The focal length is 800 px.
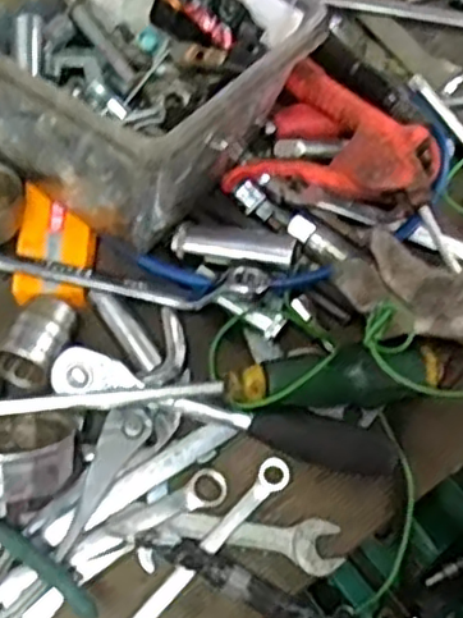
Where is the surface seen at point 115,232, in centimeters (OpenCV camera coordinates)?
(-6.9, -4.6, 47.4)

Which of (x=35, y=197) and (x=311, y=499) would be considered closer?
(x=311, y=499)

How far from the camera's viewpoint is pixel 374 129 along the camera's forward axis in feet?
1.61

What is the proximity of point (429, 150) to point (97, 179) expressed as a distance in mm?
200

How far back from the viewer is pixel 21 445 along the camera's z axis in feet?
1.46

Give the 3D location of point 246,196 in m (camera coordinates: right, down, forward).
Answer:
(0.009, -0.071, 0.508)

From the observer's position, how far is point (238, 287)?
45.4 centimetres

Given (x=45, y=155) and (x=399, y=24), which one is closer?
(x=45, y=155)

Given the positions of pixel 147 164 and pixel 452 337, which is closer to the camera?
pixel 147 164

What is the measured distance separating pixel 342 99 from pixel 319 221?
0.08 meters

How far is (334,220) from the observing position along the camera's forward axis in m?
0.51

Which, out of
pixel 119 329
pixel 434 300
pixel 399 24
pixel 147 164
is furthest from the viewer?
pixel 399 24

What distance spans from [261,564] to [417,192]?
0.760 feet

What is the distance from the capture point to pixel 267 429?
452mm

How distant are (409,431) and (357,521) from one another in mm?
63

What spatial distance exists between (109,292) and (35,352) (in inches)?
2.38

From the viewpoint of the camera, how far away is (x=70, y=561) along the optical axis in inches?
16.80

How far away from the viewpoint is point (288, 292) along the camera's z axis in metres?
0.49

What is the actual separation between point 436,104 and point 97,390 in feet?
0.97

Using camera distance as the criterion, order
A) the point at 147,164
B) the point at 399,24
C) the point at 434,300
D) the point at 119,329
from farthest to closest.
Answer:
the point at 399,24
the point at 119,329
the point at 434,300
the point at 147,164

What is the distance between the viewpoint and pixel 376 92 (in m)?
0.53

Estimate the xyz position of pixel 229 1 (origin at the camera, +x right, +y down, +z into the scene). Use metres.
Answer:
(-0.001, -0.183, 0.478)

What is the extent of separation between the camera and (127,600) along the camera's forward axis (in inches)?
17.09
